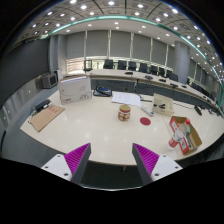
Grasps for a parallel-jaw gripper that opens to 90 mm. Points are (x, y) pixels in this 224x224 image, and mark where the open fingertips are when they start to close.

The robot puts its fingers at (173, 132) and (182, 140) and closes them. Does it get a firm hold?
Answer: Yes

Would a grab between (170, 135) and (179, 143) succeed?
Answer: No

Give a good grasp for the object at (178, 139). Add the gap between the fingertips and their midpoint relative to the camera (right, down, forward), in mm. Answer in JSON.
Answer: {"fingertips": [[172, 132], [181, 141]], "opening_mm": 87, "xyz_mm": [378, 149, 384]}

